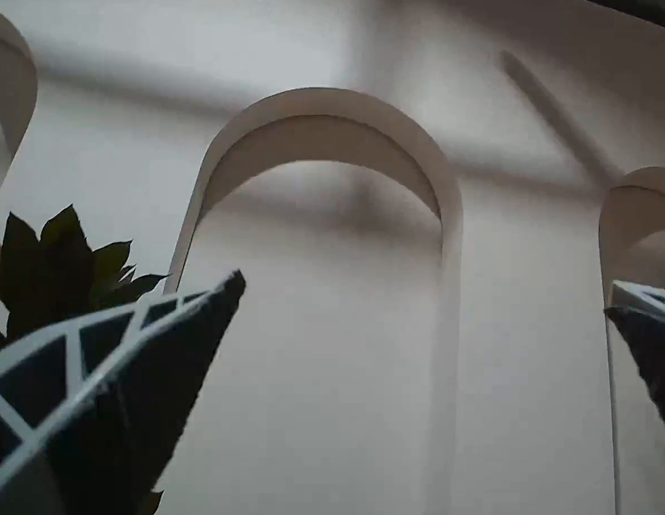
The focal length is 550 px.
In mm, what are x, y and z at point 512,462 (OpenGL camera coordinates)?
(471, -566, -1496)

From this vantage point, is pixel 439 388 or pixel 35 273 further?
pixel 439 388

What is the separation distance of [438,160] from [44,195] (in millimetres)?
1158

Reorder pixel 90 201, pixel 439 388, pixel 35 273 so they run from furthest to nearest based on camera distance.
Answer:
pixel 439 388 > pixel 90 201 > pixel 35 273

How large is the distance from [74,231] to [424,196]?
113.5cm

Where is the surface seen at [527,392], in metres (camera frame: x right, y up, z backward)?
(0.541, -0.398, -1.558)

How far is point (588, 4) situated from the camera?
2120 mm

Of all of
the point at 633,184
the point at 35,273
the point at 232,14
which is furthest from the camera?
the point at 633,184

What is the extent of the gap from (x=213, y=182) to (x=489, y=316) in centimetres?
95.4

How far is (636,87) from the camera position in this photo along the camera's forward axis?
6.601 feet

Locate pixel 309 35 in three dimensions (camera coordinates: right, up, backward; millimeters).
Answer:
(-99, 738, -1798)

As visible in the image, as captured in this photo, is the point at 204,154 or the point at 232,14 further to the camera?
the point at 232,14

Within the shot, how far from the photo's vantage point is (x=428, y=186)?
192.1 cm

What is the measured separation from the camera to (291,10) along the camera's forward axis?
1814 mm

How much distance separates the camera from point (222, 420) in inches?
63.36

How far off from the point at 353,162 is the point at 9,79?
1.160m

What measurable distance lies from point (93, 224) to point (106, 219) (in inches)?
1.32

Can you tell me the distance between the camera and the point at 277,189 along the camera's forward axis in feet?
5.996

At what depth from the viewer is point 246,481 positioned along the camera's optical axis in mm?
1571

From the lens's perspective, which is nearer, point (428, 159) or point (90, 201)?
point (90, 201)

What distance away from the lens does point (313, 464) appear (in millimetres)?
1609

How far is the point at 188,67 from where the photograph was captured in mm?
1678

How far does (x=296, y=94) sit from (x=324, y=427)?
1007 millimetres
